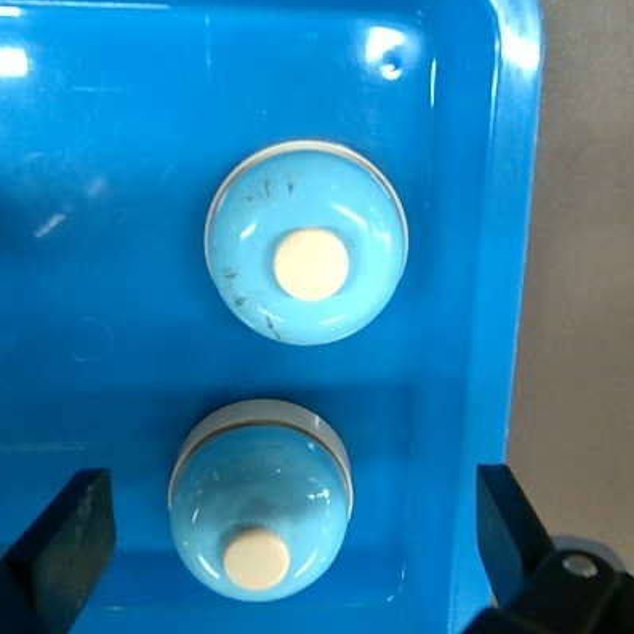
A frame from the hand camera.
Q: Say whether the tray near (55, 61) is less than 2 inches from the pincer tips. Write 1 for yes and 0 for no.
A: 0
